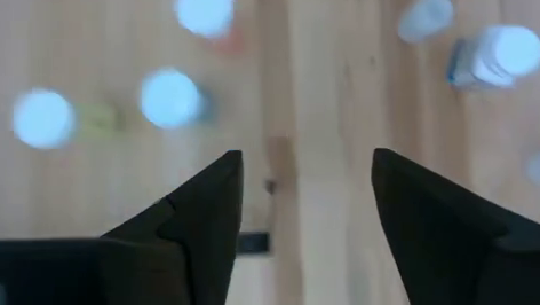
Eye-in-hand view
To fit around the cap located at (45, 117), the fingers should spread 2.8 cm.
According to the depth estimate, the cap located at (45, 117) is 16.9 cm from the camera.
